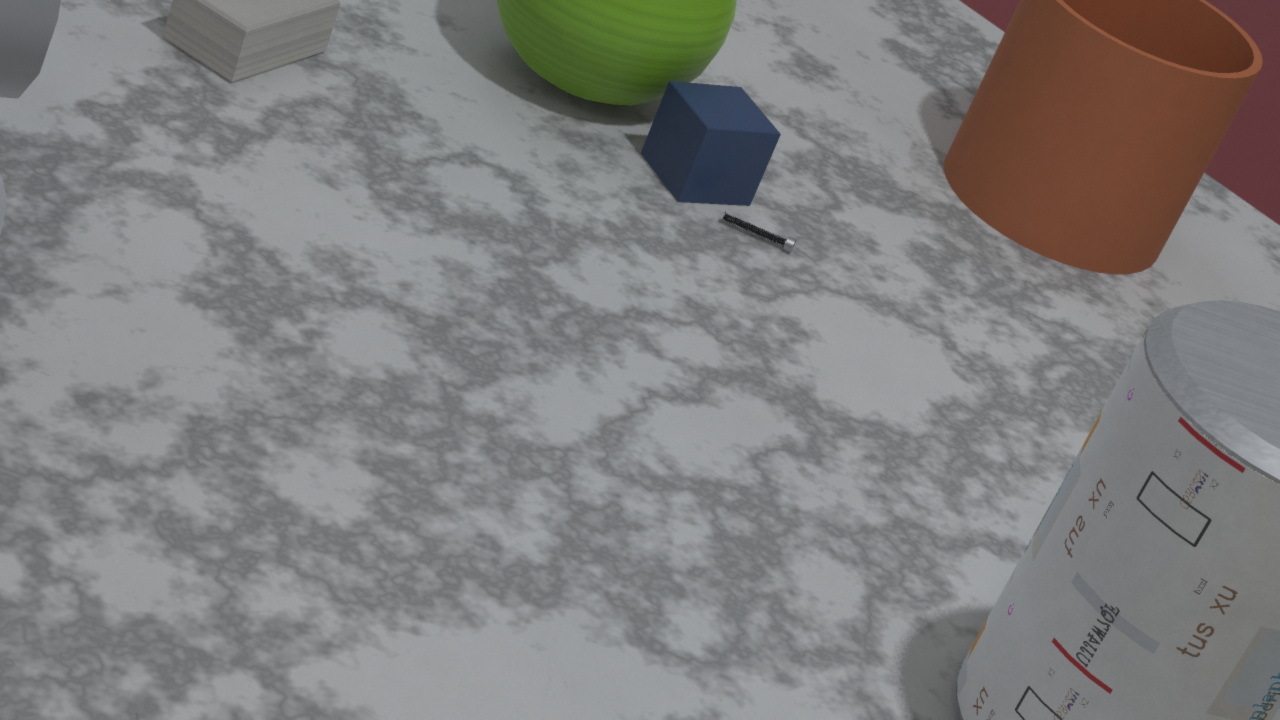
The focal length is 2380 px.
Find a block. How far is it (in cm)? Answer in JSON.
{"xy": [710, 143], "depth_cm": 71.4}
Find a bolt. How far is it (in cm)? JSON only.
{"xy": [761, 232], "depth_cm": 72.0}
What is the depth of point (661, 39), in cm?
72.2
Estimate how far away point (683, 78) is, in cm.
74.1
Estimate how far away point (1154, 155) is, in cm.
76.1
